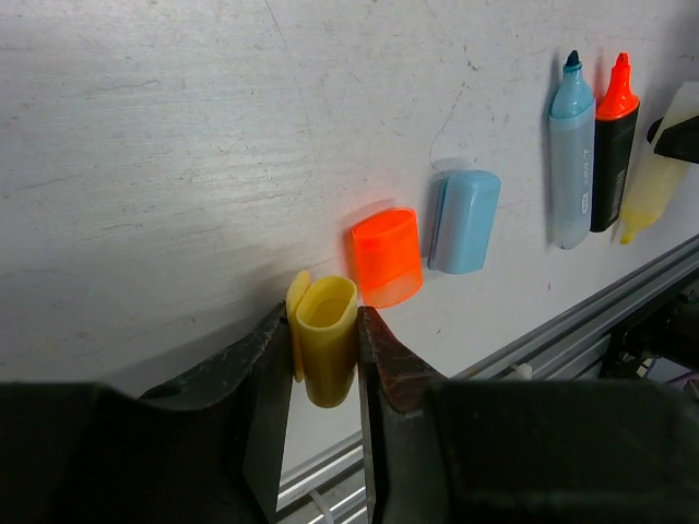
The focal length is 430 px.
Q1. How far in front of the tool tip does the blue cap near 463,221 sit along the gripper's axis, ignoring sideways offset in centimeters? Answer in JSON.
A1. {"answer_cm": 3.7}

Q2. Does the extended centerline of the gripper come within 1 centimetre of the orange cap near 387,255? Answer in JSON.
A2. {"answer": false}

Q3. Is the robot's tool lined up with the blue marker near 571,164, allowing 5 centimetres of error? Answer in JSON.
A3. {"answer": false}

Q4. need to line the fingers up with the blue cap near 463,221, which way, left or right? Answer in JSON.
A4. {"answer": "right"}

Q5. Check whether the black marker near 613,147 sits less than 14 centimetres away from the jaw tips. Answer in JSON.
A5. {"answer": false}

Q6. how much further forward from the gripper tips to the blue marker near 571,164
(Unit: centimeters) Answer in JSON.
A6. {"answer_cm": 8.7}

